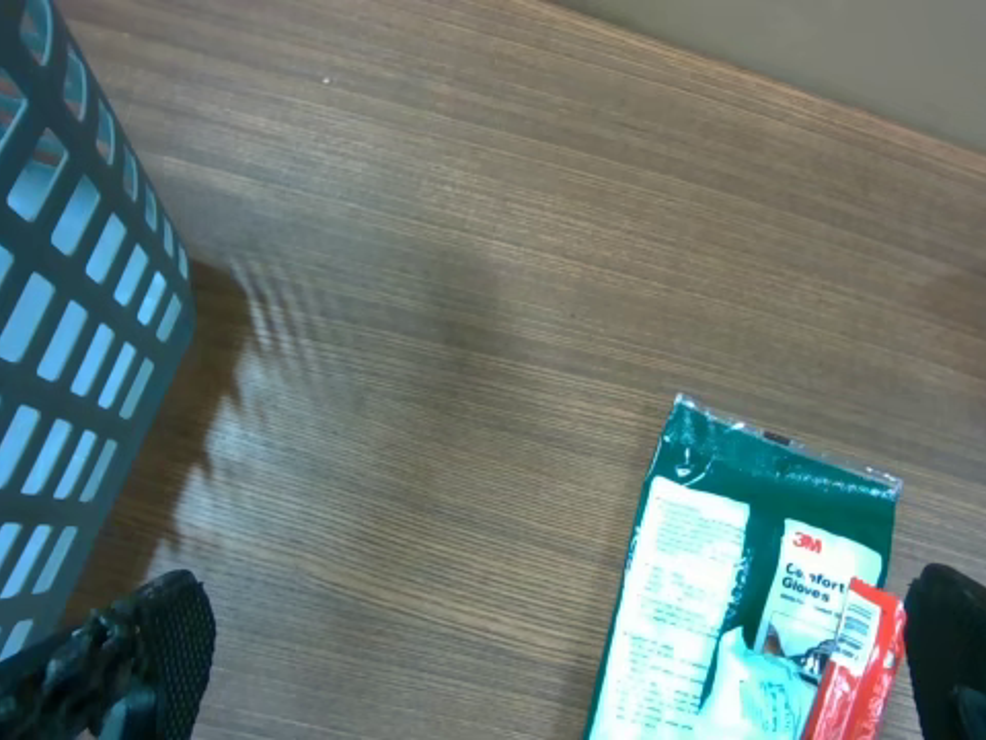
If air were blown at the green packet at (767, 516) from the photo's middle outward, which way would the green packet at (767, 516) be pushed, right or left? Right
Would the red packet at (857, 675) be cut away before the middle if you cropped the photo bit by bit from its left side? No
